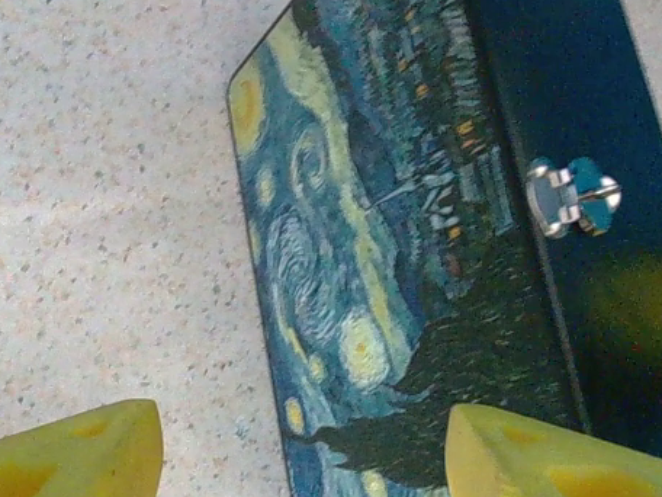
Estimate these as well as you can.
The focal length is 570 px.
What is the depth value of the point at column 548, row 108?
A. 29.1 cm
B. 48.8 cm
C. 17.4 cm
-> C
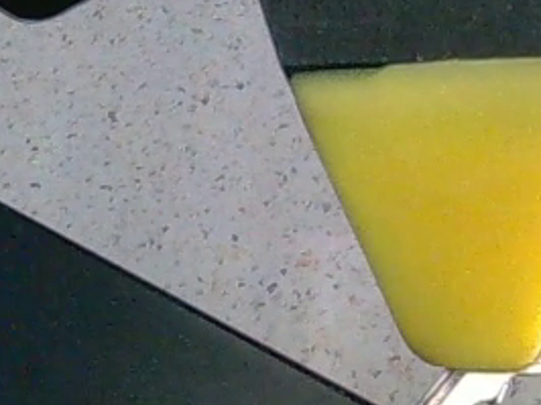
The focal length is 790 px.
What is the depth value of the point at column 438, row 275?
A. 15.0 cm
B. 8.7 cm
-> B
